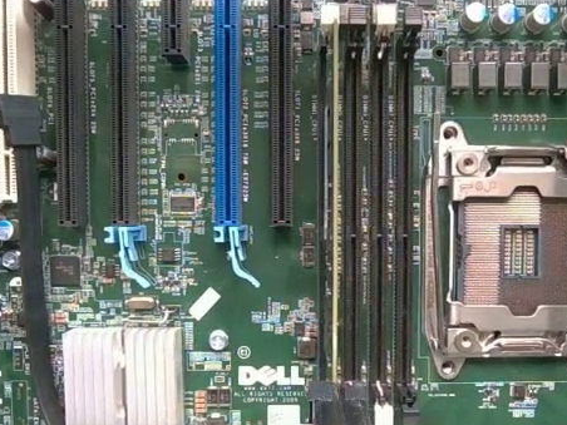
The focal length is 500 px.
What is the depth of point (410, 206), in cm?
20.0
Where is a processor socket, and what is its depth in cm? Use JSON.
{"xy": [519, 217], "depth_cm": 20.0}
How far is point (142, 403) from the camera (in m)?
0.195
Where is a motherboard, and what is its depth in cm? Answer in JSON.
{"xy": [321, 166], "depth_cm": 20.0}
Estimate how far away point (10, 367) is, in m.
0.203
